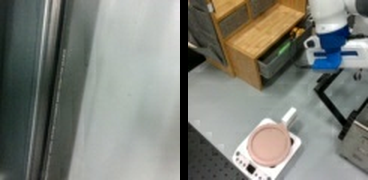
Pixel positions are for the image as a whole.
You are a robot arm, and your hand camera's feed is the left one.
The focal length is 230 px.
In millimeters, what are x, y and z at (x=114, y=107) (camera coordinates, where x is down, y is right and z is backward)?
(9, 16, -208)

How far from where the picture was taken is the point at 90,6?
201mm

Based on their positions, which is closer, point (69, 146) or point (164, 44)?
point (164, 44)

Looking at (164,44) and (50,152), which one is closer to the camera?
(164,44)

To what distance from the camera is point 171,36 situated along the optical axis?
175 mm

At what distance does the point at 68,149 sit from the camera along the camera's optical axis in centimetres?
24.2

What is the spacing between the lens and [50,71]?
20.5 centimetres

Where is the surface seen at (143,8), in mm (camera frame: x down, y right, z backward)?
(-70, 36, -181)

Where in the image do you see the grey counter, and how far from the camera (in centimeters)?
(131, 93), 19.8 centimeters

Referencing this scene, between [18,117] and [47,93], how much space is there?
0.045 meters

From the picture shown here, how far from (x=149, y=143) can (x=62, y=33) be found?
4.88 inches

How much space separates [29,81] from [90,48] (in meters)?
0.064

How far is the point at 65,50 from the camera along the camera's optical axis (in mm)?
215

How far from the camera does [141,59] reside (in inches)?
7.41

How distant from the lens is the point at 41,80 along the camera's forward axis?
0.203m

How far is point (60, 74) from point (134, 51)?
0.073 metres

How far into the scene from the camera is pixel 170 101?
0.604ft
